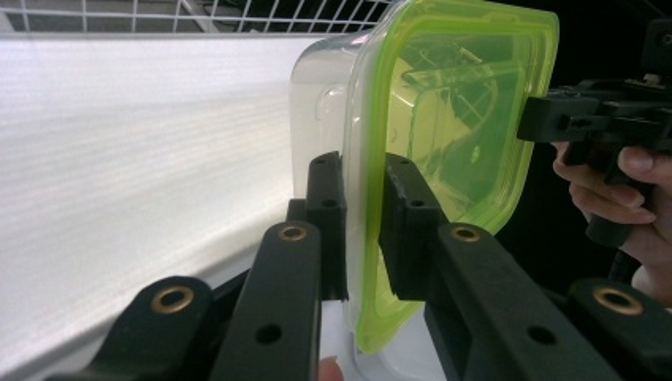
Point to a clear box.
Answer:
(320, 102)

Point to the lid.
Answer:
[444, 150]

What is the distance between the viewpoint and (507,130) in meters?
0.192

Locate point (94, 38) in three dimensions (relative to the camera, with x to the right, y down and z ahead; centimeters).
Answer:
(-13.2, -8.3, 18.6)

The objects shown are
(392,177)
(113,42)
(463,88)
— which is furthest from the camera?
(113,42)

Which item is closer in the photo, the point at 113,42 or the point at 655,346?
the point at 655,346

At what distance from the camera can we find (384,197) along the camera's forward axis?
0.098 metres

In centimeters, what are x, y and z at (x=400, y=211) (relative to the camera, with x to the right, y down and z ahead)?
(1.6, 0.5, 8.4)

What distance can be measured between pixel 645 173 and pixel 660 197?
40mm

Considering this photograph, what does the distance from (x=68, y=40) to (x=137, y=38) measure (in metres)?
0.033

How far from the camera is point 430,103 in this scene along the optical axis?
0.163m

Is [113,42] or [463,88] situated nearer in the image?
[463,88]

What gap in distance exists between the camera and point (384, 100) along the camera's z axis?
9.5 cm

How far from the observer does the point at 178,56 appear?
0.216m

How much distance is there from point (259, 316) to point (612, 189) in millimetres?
250

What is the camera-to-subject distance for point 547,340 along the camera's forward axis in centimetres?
5.1

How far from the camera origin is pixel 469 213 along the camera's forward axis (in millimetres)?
208

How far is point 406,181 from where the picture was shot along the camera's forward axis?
0.308 ft
